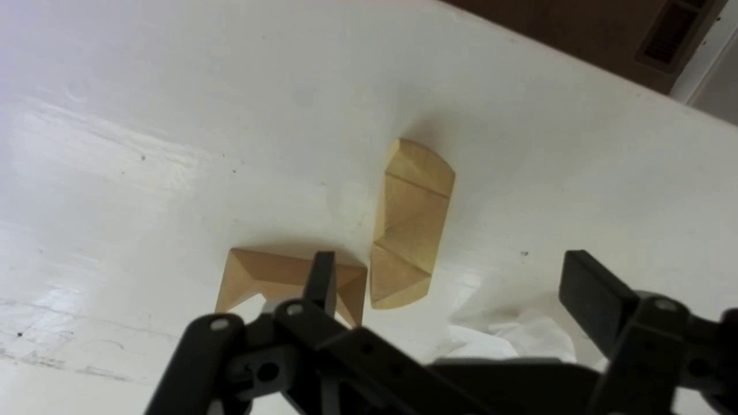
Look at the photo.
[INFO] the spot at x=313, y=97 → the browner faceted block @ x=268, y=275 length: 0.076 m
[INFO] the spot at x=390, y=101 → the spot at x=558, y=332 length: 0.131 m
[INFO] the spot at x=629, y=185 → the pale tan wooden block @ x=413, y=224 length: 0.100 m
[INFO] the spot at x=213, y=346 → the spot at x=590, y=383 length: 0.083 m
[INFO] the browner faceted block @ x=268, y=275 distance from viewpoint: 0.179 m
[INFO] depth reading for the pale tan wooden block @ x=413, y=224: 0.163 m
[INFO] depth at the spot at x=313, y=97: 0.162 m
